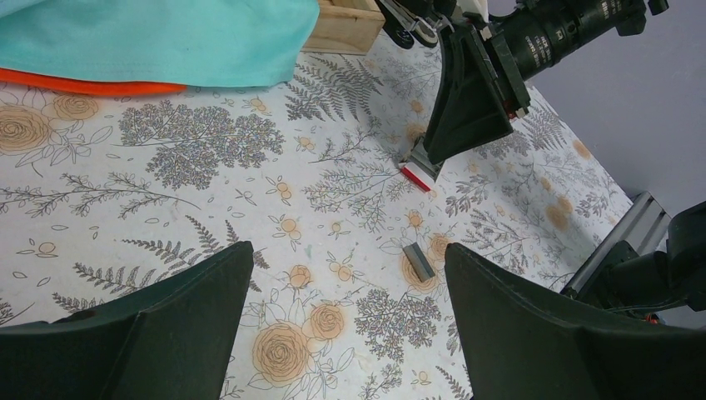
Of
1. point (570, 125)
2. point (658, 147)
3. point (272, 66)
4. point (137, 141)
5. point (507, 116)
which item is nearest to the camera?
point (137, 141)

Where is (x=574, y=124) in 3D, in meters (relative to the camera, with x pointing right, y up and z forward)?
(0.425, 0.153, 0.686)

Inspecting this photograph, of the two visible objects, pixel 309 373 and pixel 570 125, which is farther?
pixel 570 125

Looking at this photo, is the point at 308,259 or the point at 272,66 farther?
the point at 272,66

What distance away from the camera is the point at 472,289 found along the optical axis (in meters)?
0.115

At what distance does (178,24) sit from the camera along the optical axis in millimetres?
289

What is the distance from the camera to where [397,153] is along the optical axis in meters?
0.400

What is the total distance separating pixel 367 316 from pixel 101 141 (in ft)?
0.790

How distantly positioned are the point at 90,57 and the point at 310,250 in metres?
0.223

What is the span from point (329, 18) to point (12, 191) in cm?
31.6

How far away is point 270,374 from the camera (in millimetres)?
235

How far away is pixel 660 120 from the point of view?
604 millimetres

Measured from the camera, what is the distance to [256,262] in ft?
0.882

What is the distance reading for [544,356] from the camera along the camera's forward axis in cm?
7.4

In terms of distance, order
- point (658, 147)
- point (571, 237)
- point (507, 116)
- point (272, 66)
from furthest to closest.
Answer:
point (658, 147)
point (571, 237)
point (272, 66)
point (507, 116)

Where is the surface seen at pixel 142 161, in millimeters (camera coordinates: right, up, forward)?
(-160, 32, 267)

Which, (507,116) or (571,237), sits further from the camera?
(571,237)

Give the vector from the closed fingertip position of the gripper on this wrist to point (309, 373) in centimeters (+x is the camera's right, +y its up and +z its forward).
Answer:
(-2.9, -9.8, 9.7)

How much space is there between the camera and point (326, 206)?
32.2 centimetres

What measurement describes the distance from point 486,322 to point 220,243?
0.210m

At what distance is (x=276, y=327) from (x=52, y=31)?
10.55 inches

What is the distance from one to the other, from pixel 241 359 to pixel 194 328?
6.13 inches

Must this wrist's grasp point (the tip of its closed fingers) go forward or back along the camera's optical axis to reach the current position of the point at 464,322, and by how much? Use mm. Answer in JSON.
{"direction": "back", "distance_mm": 25}

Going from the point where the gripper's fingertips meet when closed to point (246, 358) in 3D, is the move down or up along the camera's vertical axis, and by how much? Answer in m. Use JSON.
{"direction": "down", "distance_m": 0.083}

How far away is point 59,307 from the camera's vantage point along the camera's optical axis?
20.4cm

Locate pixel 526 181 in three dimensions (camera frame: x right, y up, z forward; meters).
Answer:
(0.235, 0.031, 0.488)

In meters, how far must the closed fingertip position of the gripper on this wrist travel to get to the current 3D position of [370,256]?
0.170
